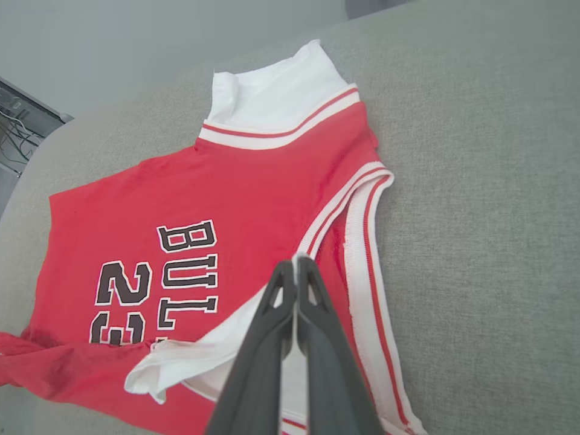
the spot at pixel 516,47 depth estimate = 20 centimeters
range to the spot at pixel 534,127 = 17 centimeters
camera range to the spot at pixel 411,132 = 20 centimeters
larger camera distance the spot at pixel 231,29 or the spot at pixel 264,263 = the spot at pixel 231,29
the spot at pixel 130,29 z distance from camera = 62 centimeters
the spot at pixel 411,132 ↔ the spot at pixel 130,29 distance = 67 centimeters
